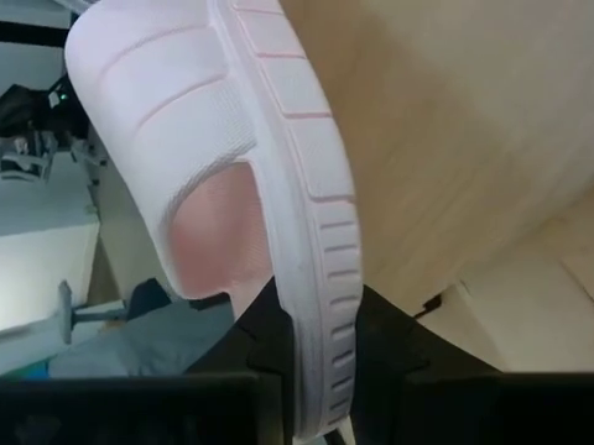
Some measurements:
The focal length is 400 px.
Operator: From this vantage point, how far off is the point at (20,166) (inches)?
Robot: About 130in.
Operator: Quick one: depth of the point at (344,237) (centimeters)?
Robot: About 8cm.
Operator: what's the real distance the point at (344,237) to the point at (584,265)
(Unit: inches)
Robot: About 5in.
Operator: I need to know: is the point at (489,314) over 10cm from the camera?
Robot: Yep.
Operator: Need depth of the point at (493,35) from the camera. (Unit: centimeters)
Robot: About 12cm.
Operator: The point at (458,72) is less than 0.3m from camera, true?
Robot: Yep.
